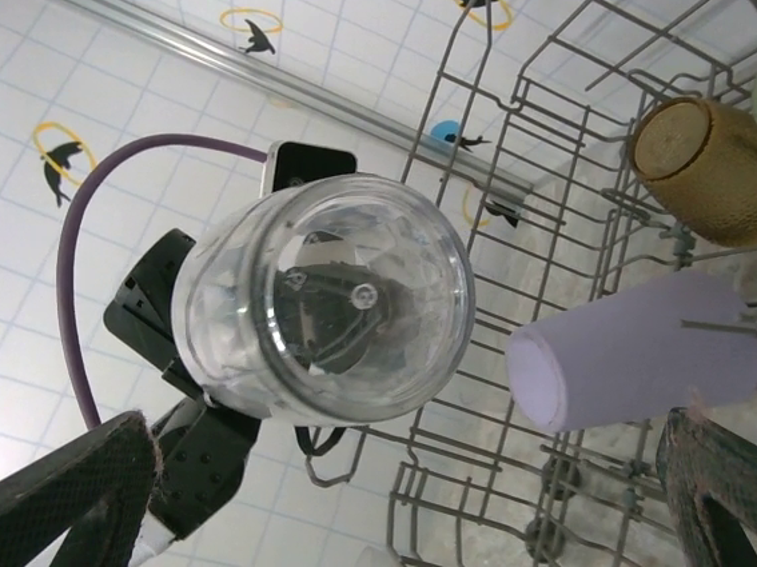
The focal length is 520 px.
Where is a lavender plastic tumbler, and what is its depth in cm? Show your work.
Position in the image: (616, 359)
Edge pixels: (507, 374), (730, 332)
Size in pixels = √((730 - 507)² + (374 - 332)²) = 227 px
Actual size ≈ 12.7 cm
Distance from the camera = focal length · actual size / size in pixels = 520 · 12.7 / 227 = 29.1 cm
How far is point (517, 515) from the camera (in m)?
0.528
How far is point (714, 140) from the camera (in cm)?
26.2
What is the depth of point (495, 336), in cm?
74.5
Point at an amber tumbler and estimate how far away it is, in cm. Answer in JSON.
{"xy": [730, 183], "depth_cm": 27.0}
